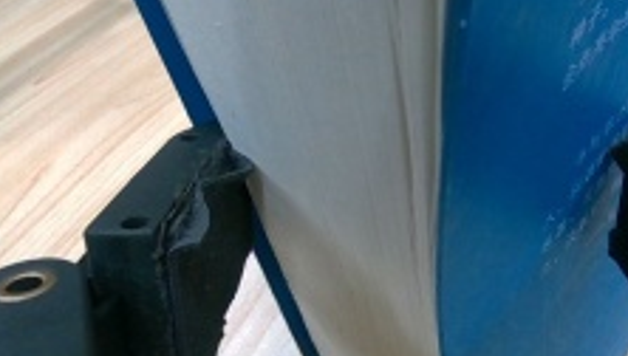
Is the camera closer to pixel (620, 340) than to pixel (117, 159)?
(a) No
(b) Yes
Answer:
b
Is the separation between pixel (216, 261) and the camera under 20 centimeters?
(a) No
(b) Yes
Answer:
b
Guess how far pixel (513, 289) is from the lens.
(a) 5.2 centimeters
(b) 1.5 centimeters
(c) 9.7 centimeters
(d) 2.7 centimeters
Answer:
c
What's the depth of pixel (530, 337) in this frame?
(a) 5.7 centimeters
(b) 8.0 centimeters
(c) 4.1 centimeters
(d) 11.2 centimeters
Answer:
d
